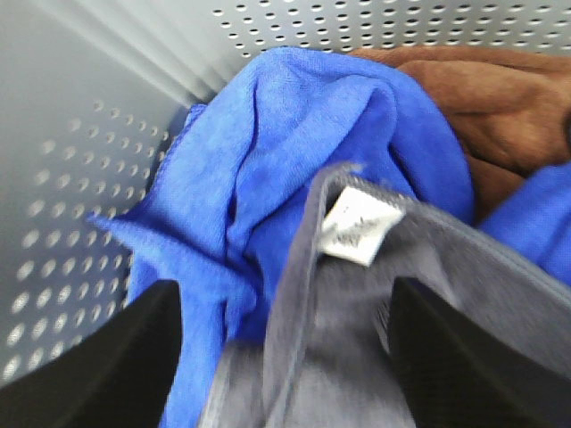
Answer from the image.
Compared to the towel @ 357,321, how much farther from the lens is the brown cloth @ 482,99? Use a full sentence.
Seen from the camera, the brown cloth @ 482,99 lies further off than the towel @ 357,321 by about 4.4 cm.
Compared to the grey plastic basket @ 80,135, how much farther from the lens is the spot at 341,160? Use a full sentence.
Seen from the camera, the spot at 341,160 lies further off than the grey plastic basket @ 80,135 by about 2.9 cm.
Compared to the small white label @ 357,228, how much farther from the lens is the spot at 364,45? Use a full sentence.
Seen from the camera, the spot at 364,45 lies further off than the small white label @ 357,228 by about 4.6 cm.
